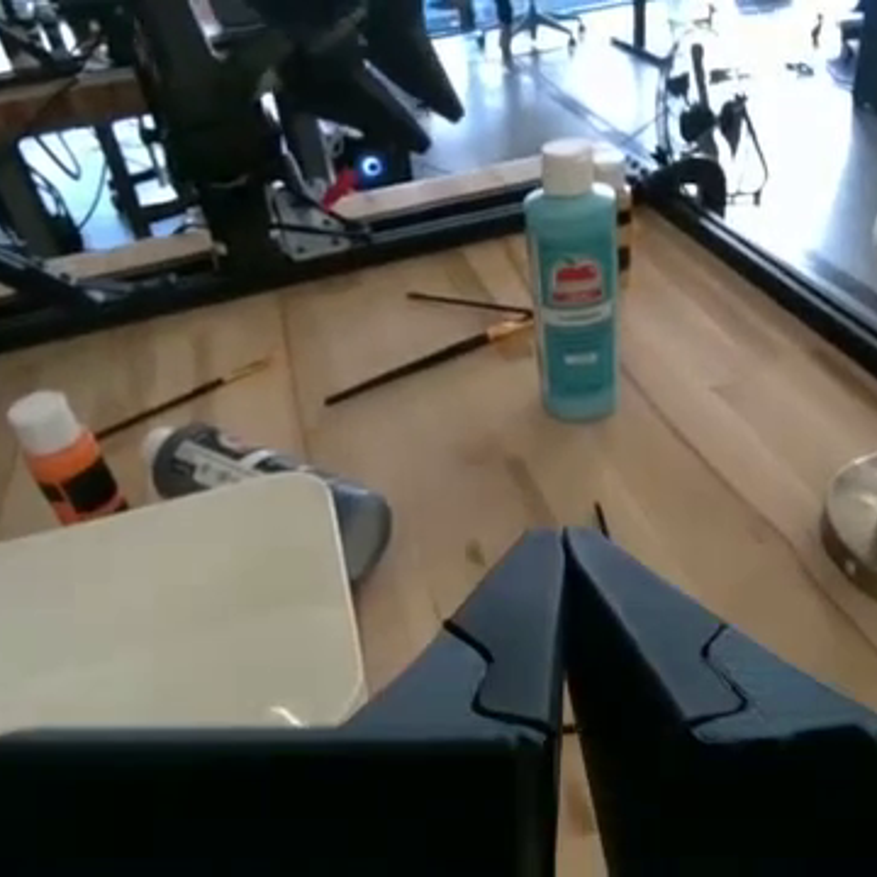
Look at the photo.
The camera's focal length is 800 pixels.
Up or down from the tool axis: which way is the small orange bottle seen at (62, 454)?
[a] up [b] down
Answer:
b
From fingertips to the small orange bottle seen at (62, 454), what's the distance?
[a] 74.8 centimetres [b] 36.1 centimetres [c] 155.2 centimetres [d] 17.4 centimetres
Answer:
b
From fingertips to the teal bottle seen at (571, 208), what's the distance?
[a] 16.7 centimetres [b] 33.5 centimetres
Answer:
b
